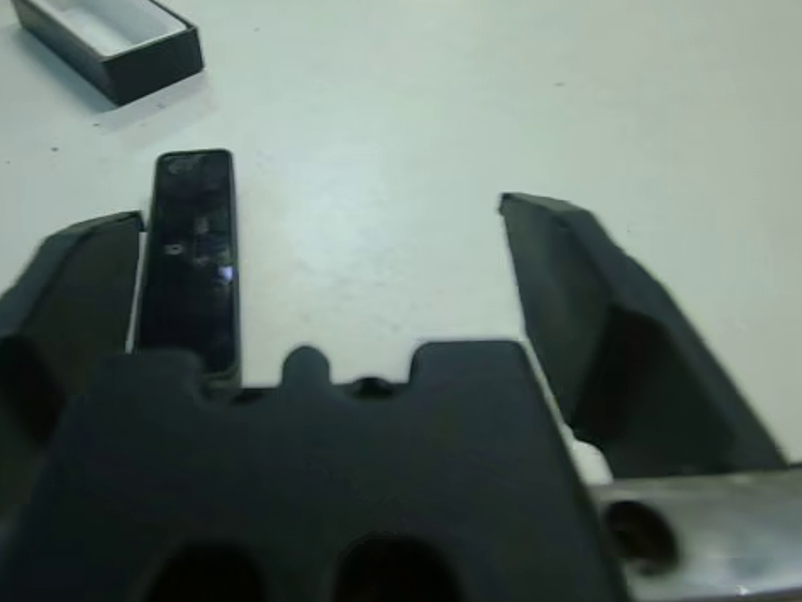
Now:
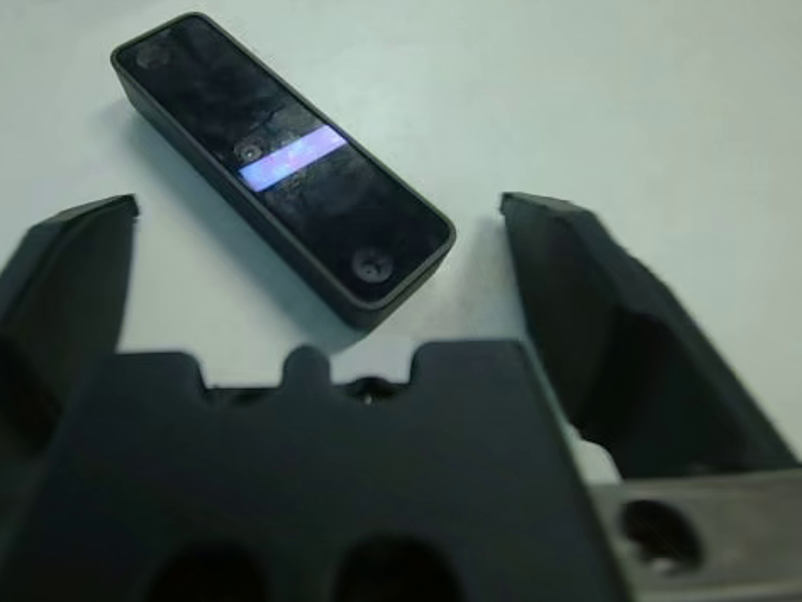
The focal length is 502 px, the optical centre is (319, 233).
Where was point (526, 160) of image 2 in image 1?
[461, 212]
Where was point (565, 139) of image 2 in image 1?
[487, 196]
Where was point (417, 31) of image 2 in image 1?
[376, 133]
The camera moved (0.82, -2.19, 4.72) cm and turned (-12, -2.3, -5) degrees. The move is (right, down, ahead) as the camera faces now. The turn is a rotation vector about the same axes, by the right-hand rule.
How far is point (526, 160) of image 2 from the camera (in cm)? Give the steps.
Match in image 1: (461, 212)
Lens distortion: small
With the camera's turn undone = (461, 212) rotated by (12, 2.3, 5) degrees = (494, 117)
Shift in y = 117 - 160 = -43 px
Pixels from centre = 117 - 233 = -116 px
Depth = (focal length * move down - pixels from centre * move ahead) / shift = (502 * (-2.19) - (-116) * 4.72) / (-43) = (-1099.38 - (-547.52)) / (-43) = -551.86 / (-43) = 12.8 cm
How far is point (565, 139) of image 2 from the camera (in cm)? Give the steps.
Match in image 1: (487, 196)
Lens distortion: small
With the camera's turn undone = (487, 196) rotated by (12, 2.3, 5) degrees = (524, 103)
Shift in x = 524 - 565 = -41 px
Pixels from centre = 524 - 319 = 205 px
Depth = (focal length * move right - pixels from centre * move ahead) / shift = (502 * 0.82 - 205 * 4.72) / (-41) = (411.64 - 967.6) / (-41) = -555.96 / (-41) = 13.6 cm
